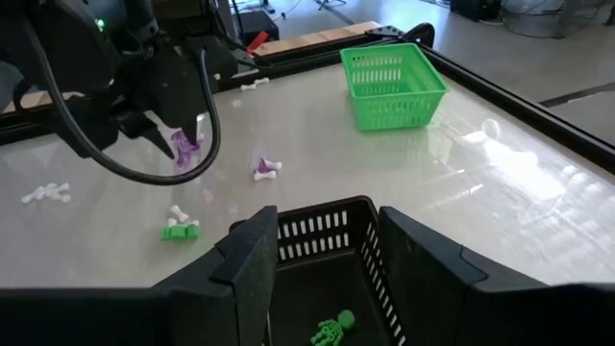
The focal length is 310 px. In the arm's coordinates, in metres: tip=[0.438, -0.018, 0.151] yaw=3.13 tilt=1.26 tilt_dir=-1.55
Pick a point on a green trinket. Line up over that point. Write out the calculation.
Green trinket: pixel (332, 332)
Going straight down, the gripper lands: below the image
Offset right in the image ≈ -0.007 m
Offset up in the image ≈ 0.024 m
Image right, in the arm's axes = (cos(yaw), sin(yaw)) = (cos(3.13), sin(3.13)) = (-1.000, 0.012)
Image up, in the arm's axes = (-sin(yaw), cos(yaw)) = (-0.012, -1.000)
Move = offset right × image right + offset up × image up = -0.007 × (-1.000, 0.012) + 0.024 × (-0.012, -1.000) = (0.007, -0.024) m
New position = tip + move = (0.438, -0.018) + (0.007, -0.024) = (0.445, -0.042) m
Distance to move = √(0.007² + (-0.024)²) = 0.025 m
Lined up before moving (within 0.02 m)? 0.025 ≥ 0.02, so no
